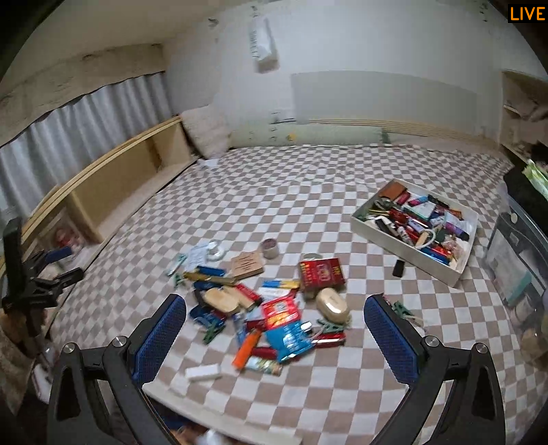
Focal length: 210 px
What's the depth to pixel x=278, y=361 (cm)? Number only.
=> 30.3
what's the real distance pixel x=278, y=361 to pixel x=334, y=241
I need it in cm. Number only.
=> 31.8
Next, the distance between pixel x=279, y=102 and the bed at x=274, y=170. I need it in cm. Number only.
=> 54.2
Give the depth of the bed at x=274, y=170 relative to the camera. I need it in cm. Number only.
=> 88.8
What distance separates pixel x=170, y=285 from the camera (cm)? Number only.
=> 49.1
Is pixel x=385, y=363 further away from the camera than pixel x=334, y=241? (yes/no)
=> no
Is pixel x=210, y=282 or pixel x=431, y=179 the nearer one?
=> pixel x=210, y=282
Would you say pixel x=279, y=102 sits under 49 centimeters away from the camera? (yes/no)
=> no
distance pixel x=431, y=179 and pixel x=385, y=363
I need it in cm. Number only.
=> 69.8
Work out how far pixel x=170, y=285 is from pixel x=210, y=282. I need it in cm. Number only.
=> 12.1
